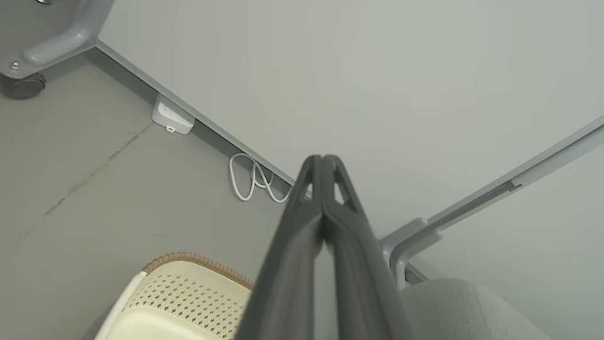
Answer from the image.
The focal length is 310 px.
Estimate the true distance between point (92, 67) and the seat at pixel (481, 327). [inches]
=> roughly 39 in
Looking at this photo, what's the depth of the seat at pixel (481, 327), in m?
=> Somewhere near 0.55 m.
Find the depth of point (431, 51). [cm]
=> Its depth is about 59 cm.
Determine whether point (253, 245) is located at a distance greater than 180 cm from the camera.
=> no
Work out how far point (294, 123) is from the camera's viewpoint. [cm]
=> 74 cm.
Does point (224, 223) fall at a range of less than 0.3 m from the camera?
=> no
